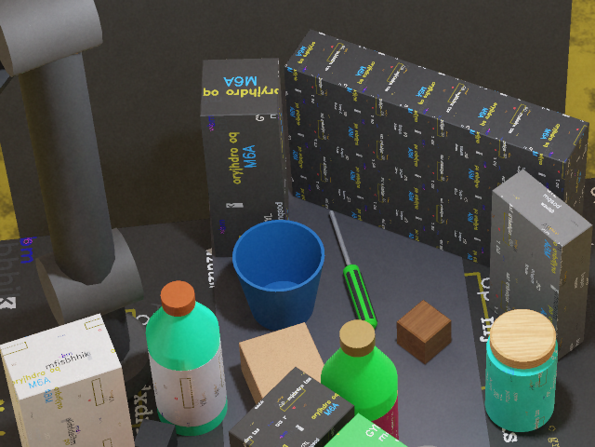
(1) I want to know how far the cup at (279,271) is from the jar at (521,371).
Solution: Approx. 30 centimetres
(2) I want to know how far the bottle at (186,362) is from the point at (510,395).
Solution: Approx. 29 centimetres
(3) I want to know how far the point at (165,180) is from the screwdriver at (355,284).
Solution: Approx. 54 centimetres
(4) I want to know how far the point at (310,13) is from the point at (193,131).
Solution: Approx. 22 centimetres
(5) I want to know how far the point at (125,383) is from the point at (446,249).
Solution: Approx. 35 centimetres
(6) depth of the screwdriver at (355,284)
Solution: Approx. 230 centimetres
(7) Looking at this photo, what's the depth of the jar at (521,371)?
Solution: Approx. 213 centimetres
